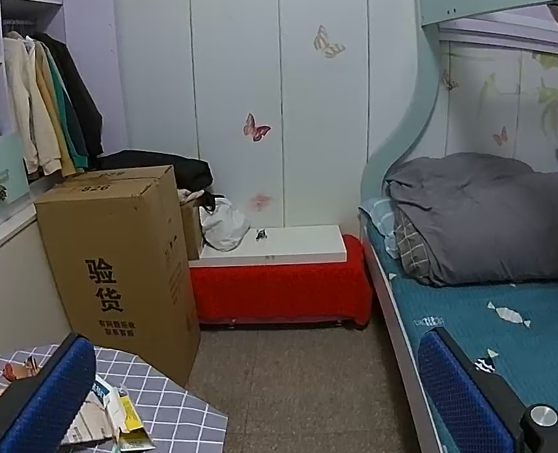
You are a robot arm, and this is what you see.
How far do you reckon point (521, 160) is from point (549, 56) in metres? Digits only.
0.58

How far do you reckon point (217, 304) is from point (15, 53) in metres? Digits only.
1.35

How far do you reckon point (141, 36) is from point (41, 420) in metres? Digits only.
1.91

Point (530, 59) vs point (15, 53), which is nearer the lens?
point (15, 53)

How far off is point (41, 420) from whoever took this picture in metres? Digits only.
0.07

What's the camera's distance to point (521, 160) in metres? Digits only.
1.79

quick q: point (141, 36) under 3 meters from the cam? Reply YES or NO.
YES.

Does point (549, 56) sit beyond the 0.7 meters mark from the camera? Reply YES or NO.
YES.

